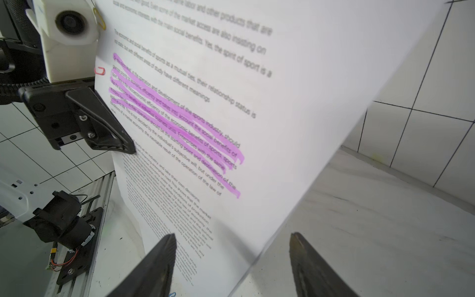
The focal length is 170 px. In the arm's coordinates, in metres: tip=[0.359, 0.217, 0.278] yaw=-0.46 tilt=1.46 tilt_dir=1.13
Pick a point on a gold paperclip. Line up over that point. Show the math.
Gold paperclip: at (103, 23)
Spot straight below the gripper: (239, 268)
Offset right in the picture ~ -0.087 m
Offset up in the picture ~ 0.117 m
Picture right, in the arm's axes = (cos(yaw), sin(yaw)) = (cos(-0.46), sin(-0.46)) = (0.896, -0.444)
Picture up, in the arm's axes = (-sin(yaw), cos(yaw)) = (0.444, 0.896)
Move = offset right * picture right + offset up * picture up = -0.087 * (0.896, -0.444) + 0.117 * (0.444, 0.896) = (-0.026, 0.143) m
New position = tip + move = (0.359, 0.217) + (-0.026, 0.143) = (0.333, 0.360) m
Distance to move = sqrt((-0.026)**2 + 0.143**2) = 0.145 m
Already lined up (within 0.02 m)? 0.145 >= 0.02, so no
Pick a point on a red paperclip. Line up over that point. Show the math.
Red paperclip: at (100, 71)
Spot straight below the gripper: (239, 268)
Offset right in the picture ~ -0.114 m
Offset up in the picture ~ 0.123 m
Picture right, in the arm's axes = (cos(yaw), sin(yaw)) = (cos(-0.46), sin(-0.46)) = (0.896, -0.444)
Picture up, in the arm's axes = (-sin(yaw), cos(yaw)) = (0.444, 0.896)
Move = offset right * picture right + offset up * picture up = -0.114 * (0.896, -0.444) + 0.123 * (0.444, 0.896) = (-0.048, 0.161) m
New position = tip + move = (0.359, 0.217) + (-0.048, 0.161) = (0.311, 0.378) m
Distance to move = sqrt((-0.048)**2 + 0.161**2) = 0.168 m
Already lined up (within 0.02 m)? 0.168 >= 0.02, so no
